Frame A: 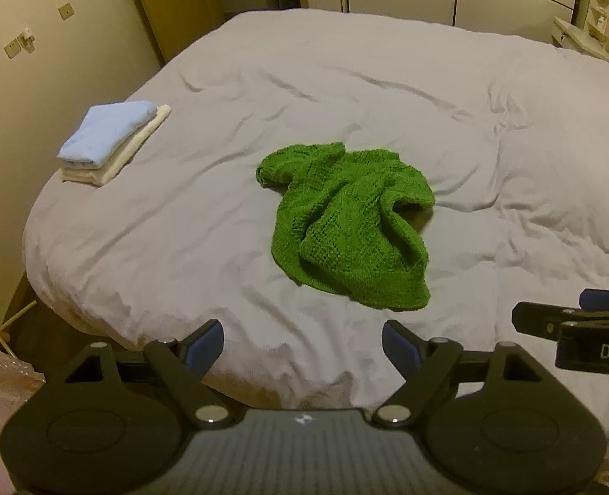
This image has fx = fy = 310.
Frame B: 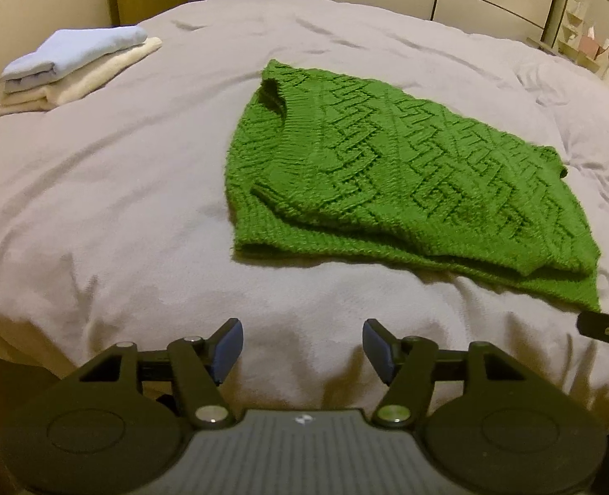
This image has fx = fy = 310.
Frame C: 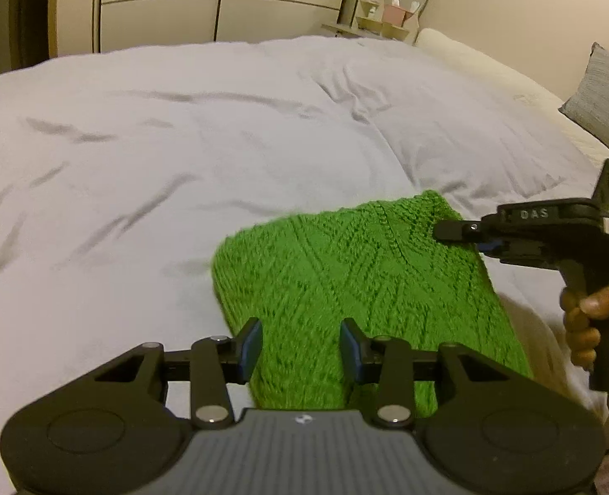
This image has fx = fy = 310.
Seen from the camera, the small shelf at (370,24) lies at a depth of 156.6 centimeters.
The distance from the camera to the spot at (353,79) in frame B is 32.2 centimeters.
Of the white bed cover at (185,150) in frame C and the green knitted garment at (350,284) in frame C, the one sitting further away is the white bed cover.
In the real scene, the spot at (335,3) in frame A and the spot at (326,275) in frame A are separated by 208.9 centimeters, point to point.
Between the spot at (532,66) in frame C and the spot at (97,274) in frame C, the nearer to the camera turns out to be the spot at (97,274) in frame C.
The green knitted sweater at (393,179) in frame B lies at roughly 22.6 centimeters from the camera.
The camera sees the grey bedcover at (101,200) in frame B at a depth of 22.1 centimeters.
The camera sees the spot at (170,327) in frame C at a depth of 21.2 centimeters.
